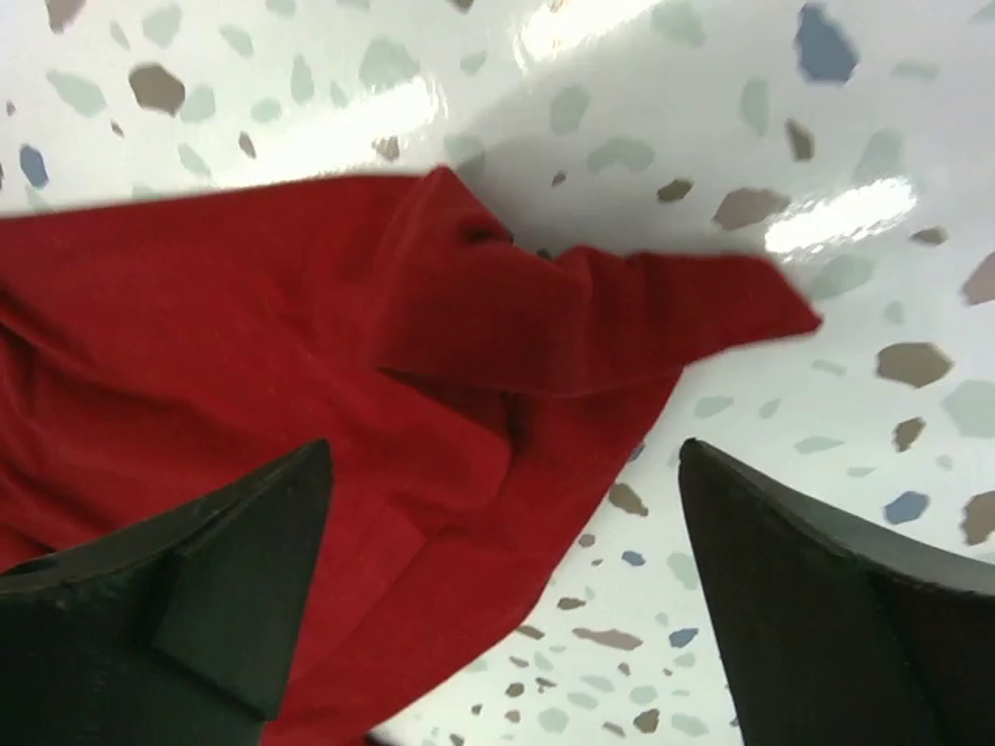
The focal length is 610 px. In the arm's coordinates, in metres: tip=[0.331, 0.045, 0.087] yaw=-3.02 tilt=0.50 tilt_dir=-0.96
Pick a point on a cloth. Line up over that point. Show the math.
Cloth: pixel (526, 372)
Where the gripper would land: (541, 380)
Offset right in the picture ≈ -0.005 m
Offset up in the picture ≈ 0.004 m
Picture right, in the arm's axes = (cos(yaw), sin(yaw)) = (cos(-3.02), sin(-3.02)) = (-0.993, -0.121)
Picture up, in the arm's axes = (-sin(yaw), cos(yaw)) = (0.121, -0.993)
Move = offset right × picture right + offset up × picture up = -0.005 × (-0.993, -0.121) + 0.004 × (0.121, -0.993) = (0.005, -0.003) m
Goal = tip + move = (0.331, 0.045) + (0.005, -0.003) = (0.336, 0.042) m
Length of the move = √(0.005² + (-0.003)²) = 0.006 m
Lined up already (within 0.02 m)? 0.006 < 0.02, so yes
